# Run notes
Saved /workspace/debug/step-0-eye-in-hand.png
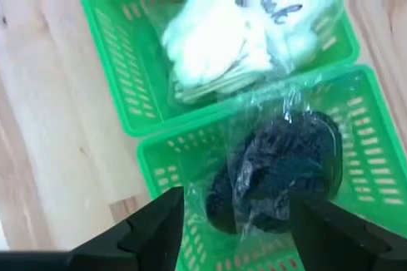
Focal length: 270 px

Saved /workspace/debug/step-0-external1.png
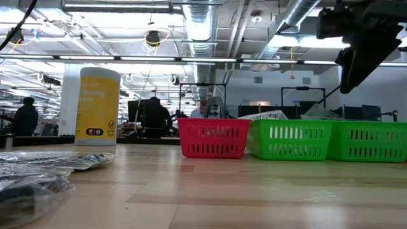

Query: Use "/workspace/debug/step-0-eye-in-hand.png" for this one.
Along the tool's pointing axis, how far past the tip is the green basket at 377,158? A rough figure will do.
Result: About 7 centimetres.
